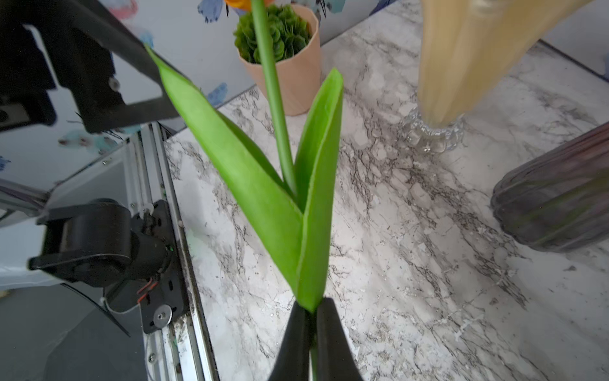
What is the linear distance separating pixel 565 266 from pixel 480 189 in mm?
118

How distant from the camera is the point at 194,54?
1.498ft

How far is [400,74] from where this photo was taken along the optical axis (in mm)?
413

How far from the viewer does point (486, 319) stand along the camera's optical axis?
256 mm

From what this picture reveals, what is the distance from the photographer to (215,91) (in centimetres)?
53.2

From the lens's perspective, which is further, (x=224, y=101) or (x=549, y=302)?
(x=224, y=101)

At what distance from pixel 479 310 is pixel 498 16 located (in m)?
0.284

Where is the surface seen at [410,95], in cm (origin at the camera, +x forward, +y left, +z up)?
(39.2, -19.3, 16.2)

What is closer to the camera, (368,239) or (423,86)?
(423,86)

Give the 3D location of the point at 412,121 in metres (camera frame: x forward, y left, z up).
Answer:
(0.353, -0.178, 0.105)

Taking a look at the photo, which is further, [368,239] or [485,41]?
[368,239]

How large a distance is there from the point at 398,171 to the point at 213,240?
0.323 metres

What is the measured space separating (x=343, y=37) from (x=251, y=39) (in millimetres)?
245

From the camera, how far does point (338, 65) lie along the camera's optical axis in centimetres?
45.5

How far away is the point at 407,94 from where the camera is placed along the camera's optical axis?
1.293ft

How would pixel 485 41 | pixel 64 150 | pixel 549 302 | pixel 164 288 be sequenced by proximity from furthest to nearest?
1. pixel 64 150
2. pixel 164 288
3. pixel 549 302
4. pixel 485 41

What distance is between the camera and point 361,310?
287 millimetres

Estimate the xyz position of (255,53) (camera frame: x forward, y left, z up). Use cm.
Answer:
(33.5, 7.6, 19.7)

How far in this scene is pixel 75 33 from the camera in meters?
0.089

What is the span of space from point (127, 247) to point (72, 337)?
21.7 centimetres

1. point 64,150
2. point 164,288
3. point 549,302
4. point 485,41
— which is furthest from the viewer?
point 64,150

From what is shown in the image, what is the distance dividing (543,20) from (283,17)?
1.025 ft

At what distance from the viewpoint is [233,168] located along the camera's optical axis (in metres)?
0.081
